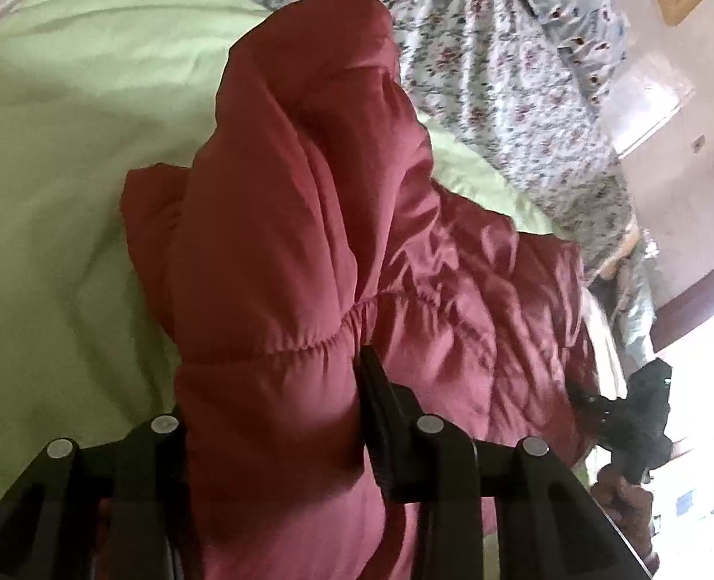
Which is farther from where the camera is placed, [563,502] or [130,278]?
[130,278]

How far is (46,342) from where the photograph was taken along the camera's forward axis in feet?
0.41

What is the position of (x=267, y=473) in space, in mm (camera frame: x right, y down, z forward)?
(-20, 45, 78)

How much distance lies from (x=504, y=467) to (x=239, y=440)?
0.209 ft

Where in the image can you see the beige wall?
(713,125)

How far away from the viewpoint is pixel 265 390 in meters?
0.08

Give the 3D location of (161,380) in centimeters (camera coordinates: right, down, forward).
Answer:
(-9.8, 4.9, 16.3)

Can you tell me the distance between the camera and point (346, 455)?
8.8cm

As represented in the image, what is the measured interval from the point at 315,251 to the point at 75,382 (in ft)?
0.45

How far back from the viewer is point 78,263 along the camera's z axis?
0.15m

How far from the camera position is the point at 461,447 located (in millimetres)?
74

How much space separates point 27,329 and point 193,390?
119 millimetres

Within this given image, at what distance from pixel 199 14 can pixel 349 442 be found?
39.6 centimetres

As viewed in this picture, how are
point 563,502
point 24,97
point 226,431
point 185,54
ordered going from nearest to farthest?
point 563,502
point 226,431
point 24,97
point 185,54

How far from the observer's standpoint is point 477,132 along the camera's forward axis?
620mm

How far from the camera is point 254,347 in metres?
0.08

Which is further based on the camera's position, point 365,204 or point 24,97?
point 24,97

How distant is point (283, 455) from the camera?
80 mm
